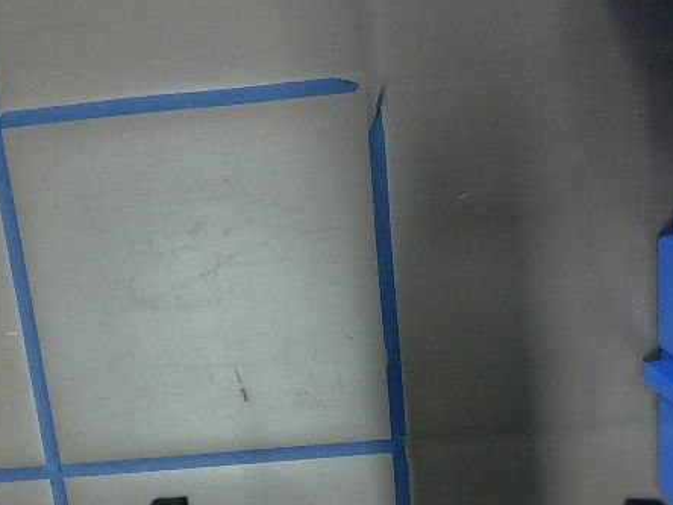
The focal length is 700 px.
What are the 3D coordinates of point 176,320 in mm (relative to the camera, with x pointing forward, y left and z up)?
(463, 106, -45)

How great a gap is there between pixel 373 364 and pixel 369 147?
0.465 ft

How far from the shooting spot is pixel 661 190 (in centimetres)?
44.3

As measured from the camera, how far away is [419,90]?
0.438 metres

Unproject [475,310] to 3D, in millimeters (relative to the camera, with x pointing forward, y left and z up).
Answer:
(457, -91, -38)

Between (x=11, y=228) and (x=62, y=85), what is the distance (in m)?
0.098

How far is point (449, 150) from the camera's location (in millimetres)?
443

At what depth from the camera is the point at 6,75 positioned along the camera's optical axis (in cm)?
44.3

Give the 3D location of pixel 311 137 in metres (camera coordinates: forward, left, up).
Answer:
(0.444, 0.016, 0.072)

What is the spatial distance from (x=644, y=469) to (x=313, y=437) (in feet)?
0.744

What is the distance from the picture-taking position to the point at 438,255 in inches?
17.81

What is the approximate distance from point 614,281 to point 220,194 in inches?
10.20

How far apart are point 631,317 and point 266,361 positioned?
241 millimetres

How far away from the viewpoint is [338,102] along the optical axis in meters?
0.440

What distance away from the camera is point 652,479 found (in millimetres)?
471

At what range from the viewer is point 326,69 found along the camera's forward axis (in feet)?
1.435

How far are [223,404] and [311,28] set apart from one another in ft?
0.818

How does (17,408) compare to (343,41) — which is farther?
(17,408)

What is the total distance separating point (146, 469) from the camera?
0.479m
